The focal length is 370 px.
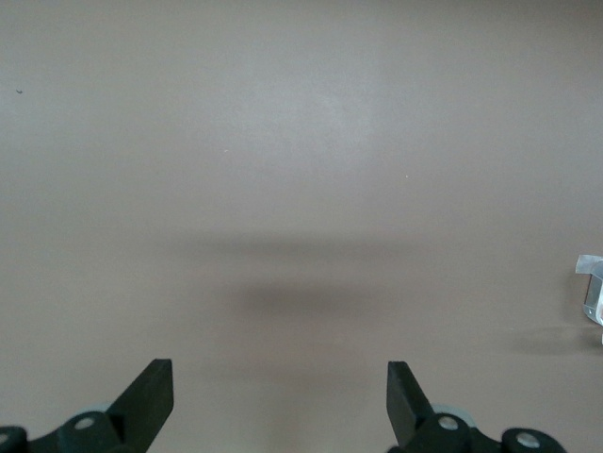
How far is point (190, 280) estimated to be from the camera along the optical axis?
0.579 metres

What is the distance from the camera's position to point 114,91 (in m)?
0.529

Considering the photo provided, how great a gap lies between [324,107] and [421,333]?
1.272 ft

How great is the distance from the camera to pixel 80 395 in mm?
613

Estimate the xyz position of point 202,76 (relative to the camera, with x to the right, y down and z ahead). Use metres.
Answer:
(-0.148, -0.222, 0.526)

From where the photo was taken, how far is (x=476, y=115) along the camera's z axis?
1.752ft

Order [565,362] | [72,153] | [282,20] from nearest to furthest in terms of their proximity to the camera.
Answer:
[282,20] → [72,153] → [565,362]

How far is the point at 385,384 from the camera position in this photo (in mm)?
608

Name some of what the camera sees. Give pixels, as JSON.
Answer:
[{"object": "box", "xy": [593, 288]}]

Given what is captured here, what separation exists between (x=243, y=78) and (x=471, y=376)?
595 millimetres

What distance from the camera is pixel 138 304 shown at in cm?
58.5

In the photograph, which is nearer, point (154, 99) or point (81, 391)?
point (154, 99)

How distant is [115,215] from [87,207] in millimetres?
45

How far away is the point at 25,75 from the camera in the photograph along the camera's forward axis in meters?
0.526

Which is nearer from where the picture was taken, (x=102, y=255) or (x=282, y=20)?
(x=282, y=20)

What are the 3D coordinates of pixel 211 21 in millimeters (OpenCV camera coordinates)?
(-131, -296, 512)

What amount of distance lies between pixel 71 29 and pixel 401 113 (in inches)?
19.24

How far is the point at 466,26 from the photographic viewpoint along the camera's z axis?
51.3 cm
